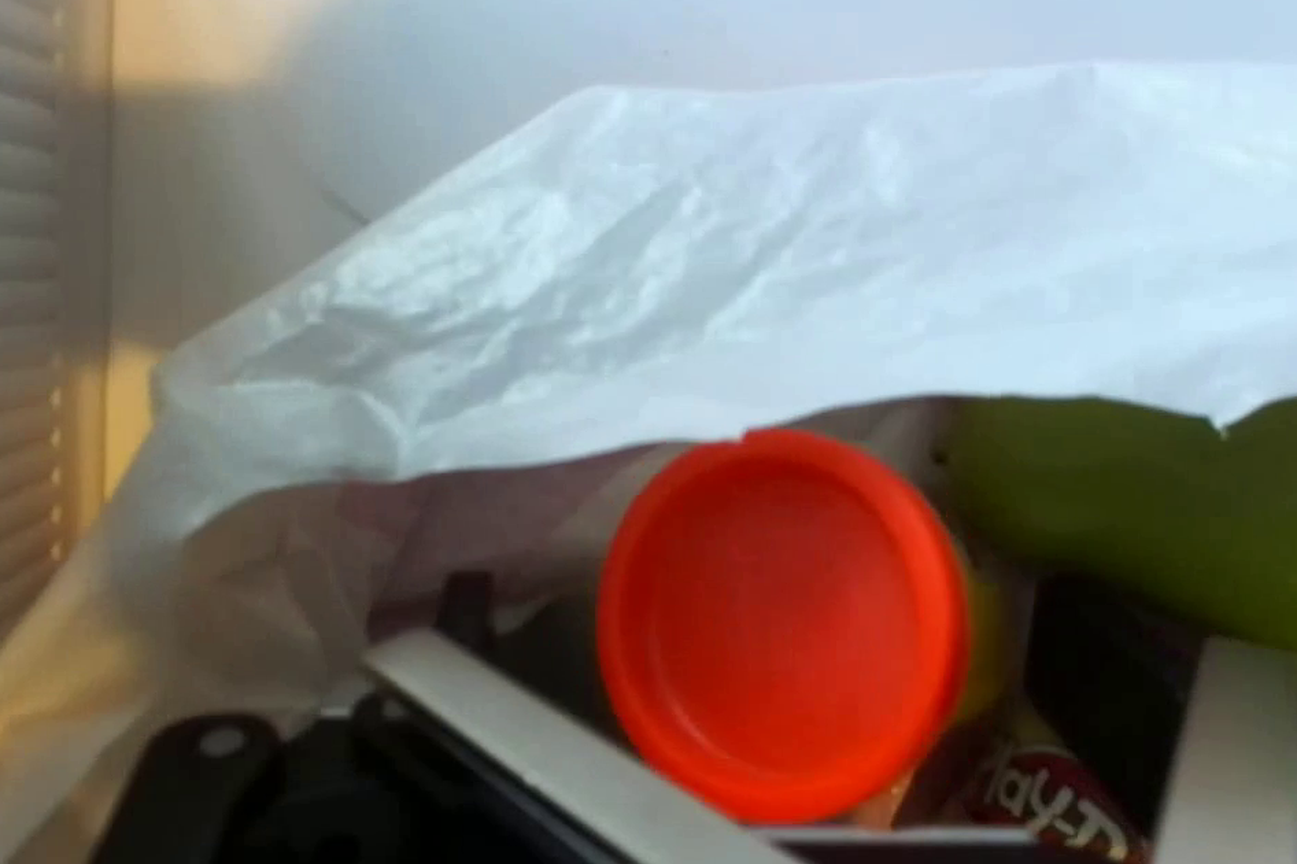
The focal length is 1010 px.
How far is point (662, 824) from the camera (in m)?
0.085
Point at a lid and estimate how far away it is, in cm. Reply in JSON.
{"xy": [783, 608], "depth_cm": 12.6}
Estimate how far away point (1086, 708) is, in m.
0.146
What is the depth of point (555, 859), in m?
0.086
